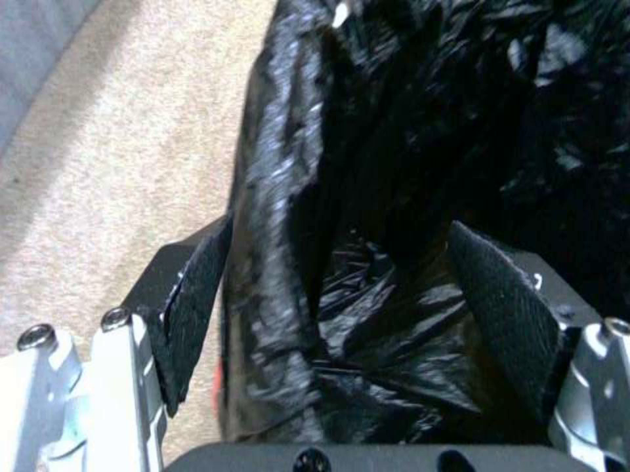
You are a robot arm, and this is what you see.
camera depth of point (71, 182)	359 mm.
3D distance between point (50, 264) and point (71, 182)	73 mm.
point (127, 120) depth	389 mm.
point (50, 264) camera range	332 mm.
